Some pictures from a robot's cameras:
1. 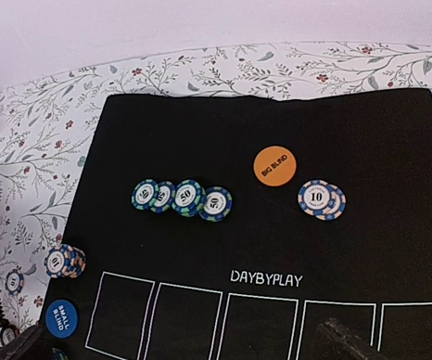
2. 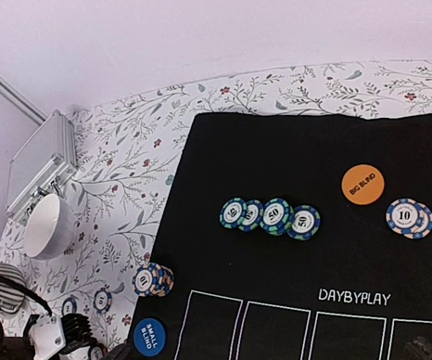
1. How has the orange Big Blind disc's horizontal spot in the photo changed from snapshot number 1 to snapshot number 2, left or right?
right
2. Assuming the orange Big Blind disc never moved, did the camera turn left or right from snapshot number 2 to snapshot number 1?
right
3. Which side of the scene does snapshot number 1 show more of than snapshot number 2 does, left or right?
right
